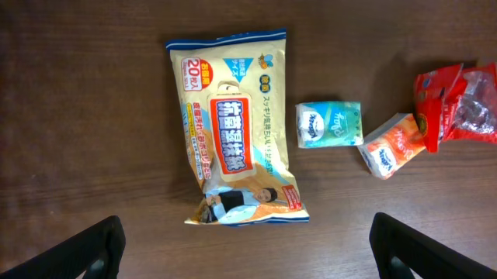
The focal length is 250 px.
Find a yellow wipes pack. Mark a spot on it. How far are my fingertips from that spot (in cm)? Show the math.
Where the fingertips would meet: at (246, 229), depth ~ 9.5 cm
Yellow wipes pack: at (230, 67), depth ~ 27.6 cm
Ahead = object depth - fingertip depth = 27.6 - 9.5 = 18.1 cm
Right of the fingertips ~ -1.9 cm
Down from the fingertips ~ -11.4 cm
Total distance = sqrt(ahead**2 + right**2 + down**2) = sqrt(18.1**2 + (-1.9)**2 + (-11.4)**2) = 21.5 cm
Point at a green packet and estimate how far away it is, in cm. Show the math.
Location: (328, 119)
Edge pixels: (297, 126), (361, 122)
Apparent size = sqrt((361 - 297)**2 + (126 - 122)**2) = 64 px
Real size ~ 7.7 cm
Distance from the camera = focal length * real size / apparent size = 250 * 7.7 / 64 = 30.1 cm
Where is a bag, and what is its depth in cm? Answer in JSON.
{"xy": [454, 90], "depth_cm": 29.1}
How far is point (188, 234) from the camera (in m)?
0.299
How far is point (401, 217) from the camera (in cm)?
33.7
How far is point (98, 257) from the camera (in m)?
0.079
